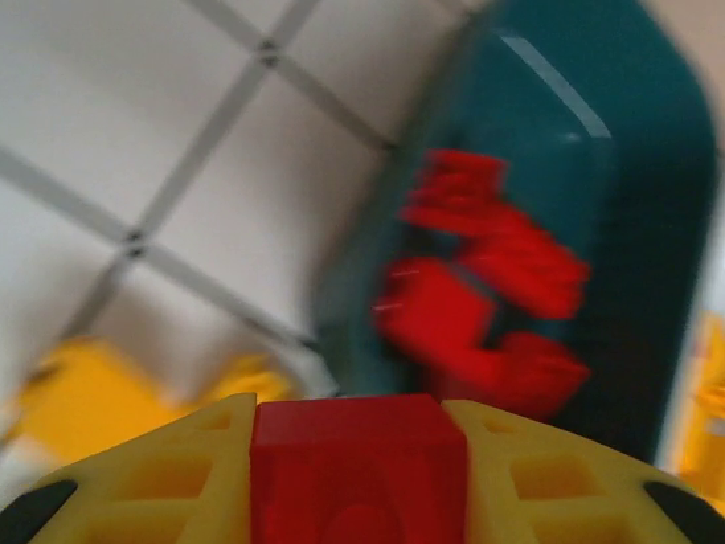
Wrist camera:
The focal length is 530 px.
lateral correction for the red lego at <360, 478> - right by 0.1 centimeters
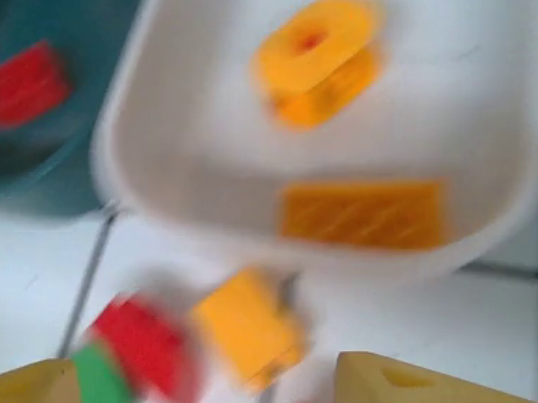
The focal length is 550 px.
lateral correction for the white tray at <144, 121> - left by 2.4 centimeters
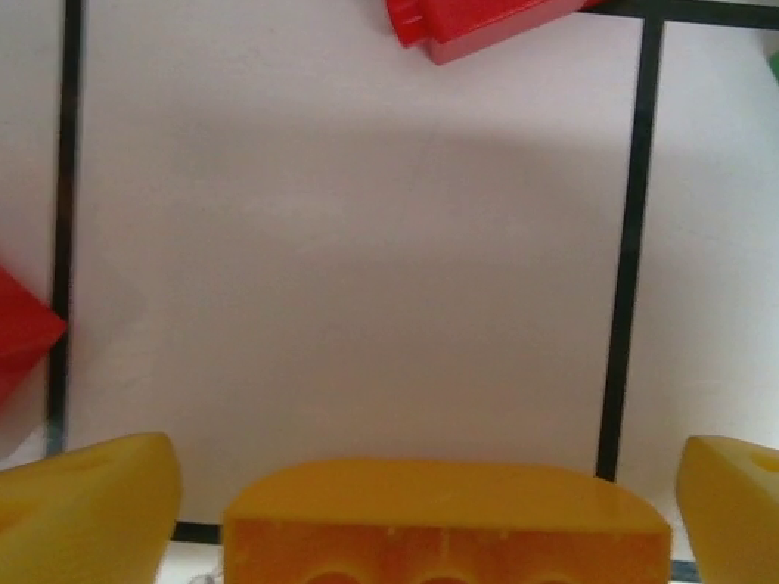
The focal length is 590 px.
lateral correction for the orange brick - right by 0.2 centimeters
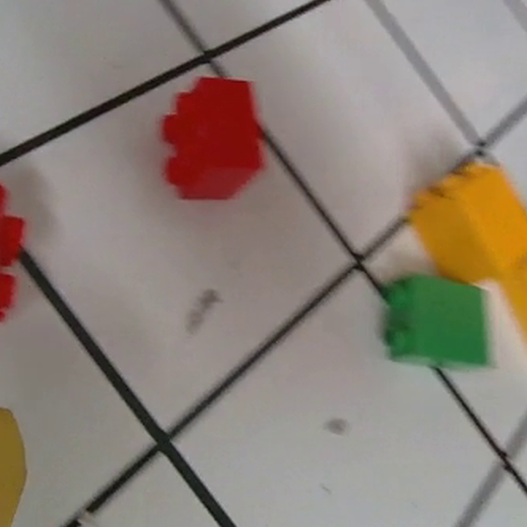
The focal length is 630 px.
lateral correction for the green brick at <437, 319> - right by 5.2 centimeters
